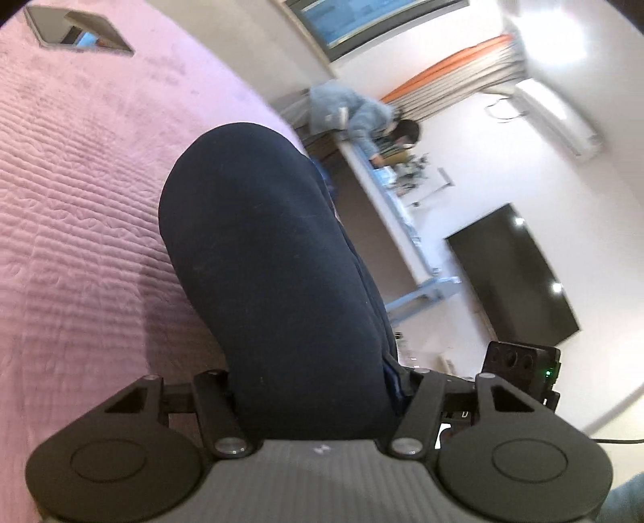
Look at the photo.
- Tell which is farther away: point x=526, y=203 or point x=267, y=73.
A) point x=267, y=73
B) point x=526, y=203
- B) point x=526, y=203
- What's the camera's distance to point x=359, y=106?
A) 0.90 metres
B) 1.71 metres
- B) 1.71 metres
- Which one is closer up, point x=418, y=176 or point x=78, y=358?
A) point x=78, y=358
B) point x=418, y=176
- A) point x=78, y=358
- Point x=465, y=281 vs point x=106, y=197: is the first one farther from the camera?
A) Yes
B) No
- A) Yes
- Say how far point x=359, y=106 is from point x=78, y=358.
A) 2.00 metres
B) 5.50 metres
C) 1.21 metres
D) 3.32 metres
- A) 2.00 metres
